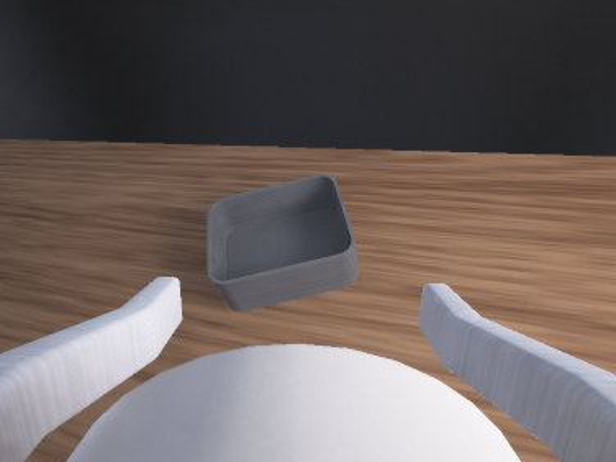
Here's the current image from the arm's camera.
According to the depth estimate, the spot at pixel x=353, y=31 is 68.6 centimeters from the camera.
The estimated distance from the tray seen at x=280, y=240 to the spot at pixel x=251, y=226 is 3.7 centimeters.
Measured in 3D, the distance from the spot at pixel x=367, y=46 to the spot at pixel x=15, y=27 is 78.6 centimeters.
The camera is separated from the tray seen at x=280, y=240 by 35.4 centimeters.
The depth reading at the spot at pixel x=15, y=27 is 86.2 centimeters.
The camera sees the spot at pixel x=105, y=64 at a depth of 87.7 centimeters.
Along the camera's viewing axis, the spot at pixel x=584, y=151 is 74.5 centimeters out.
